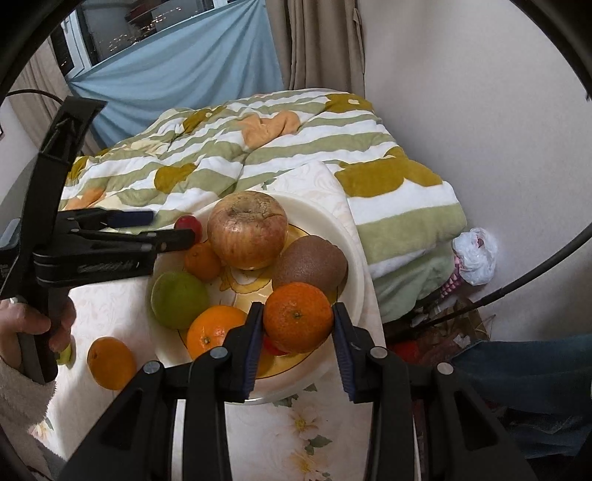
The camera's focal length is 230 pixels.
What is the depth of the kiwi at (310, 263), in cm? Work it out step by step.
True size ≈ 5.6 cm
Endpoints: (277, 260), (347, 267)
Apparent size = √((347 - 277)² + (267 - 260)²) = 70 px
Distance = focal length × true size / apparent size = 230 × 5.6 / 70 = 18.4 cm
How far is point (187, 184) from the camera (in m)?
0.510
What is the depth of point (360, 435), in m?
0.131
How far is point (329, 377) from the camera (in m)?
0.163
